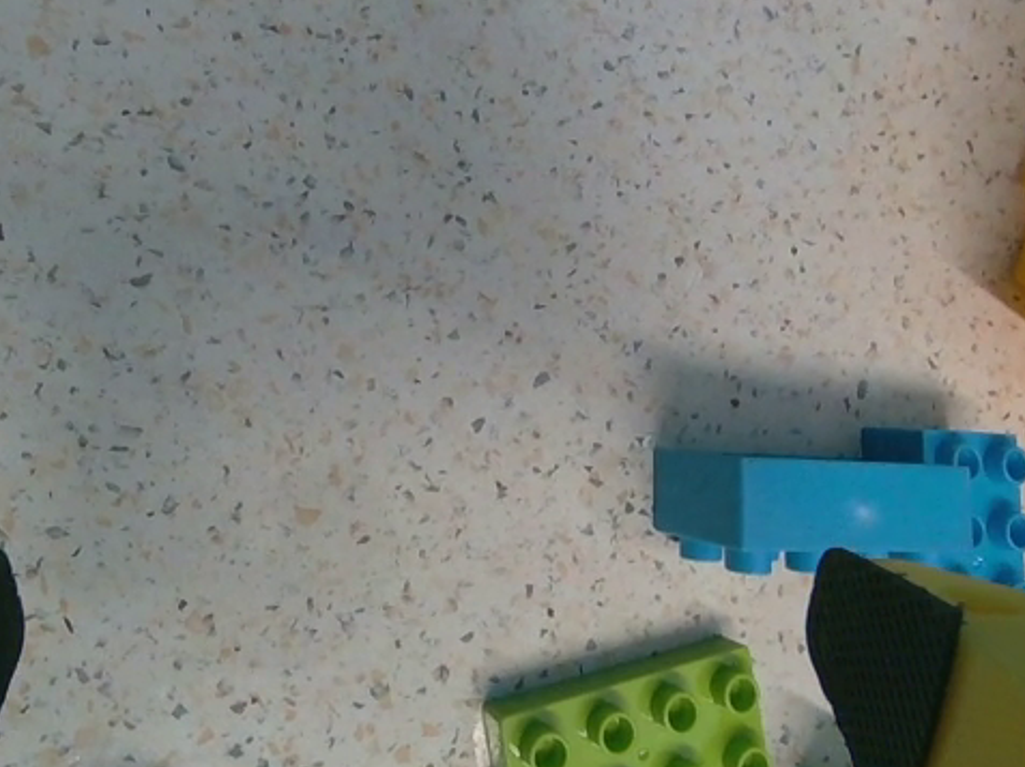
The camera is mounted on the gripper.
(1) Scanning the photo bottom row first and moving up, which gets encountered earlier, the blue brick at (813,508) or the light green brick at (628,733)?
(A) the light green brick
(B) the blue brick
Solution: (A) the light green brick
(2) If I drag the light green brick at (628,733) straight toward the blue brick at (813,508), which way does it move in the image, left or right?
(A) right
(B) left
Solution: (A) right
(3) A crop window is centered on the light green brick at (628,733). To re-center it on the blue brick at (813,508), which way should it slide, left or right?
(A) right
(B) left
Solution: (A) right
